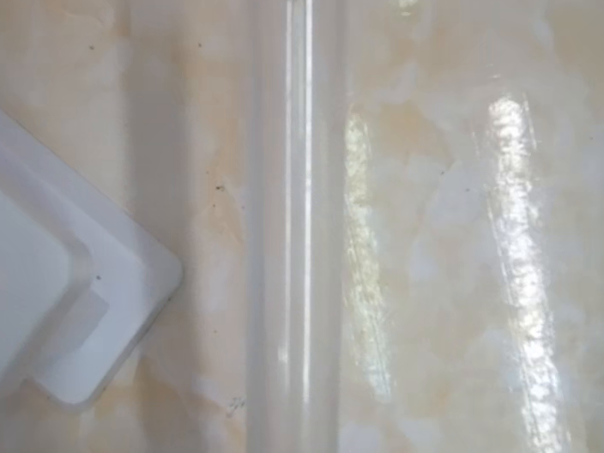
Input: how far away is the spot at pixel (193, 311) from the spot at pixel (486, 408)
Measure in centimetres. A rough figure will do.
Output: Just about 8 cm.
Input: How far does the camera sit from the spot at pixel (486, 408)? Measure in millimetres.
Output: About 154 mm.
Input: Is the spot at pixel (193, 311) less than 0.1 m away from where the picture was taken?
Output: no
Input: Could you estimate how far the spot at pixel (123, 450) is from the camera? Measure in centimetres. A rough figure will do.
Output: Roughly 15 cm from the viewpoint.
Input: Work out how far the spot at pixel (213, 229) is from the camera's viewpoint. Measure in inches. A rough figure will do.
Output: About 6 in from the camera.
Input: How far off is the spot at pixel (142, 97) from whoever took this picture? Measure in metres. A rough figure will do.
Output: Close to 0.16 m.
